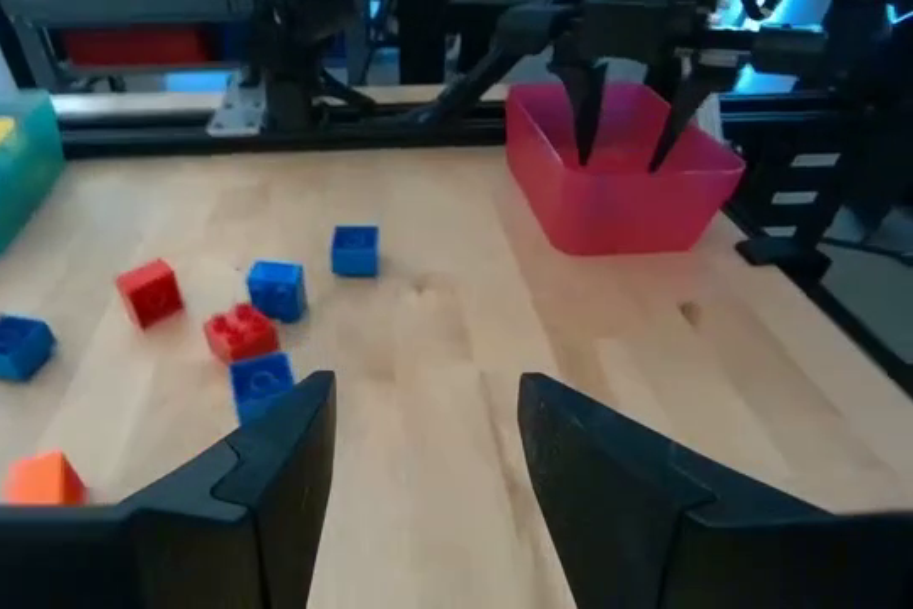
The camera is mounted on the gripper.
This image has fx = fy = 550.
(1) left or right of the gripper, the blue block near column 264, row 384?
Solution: Left.
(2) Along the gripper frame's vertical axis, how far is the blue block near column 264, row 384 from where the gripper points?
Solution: 7.8 centimetres down.
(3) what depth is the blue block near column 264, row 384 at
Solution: Around 28.5 centimetres.
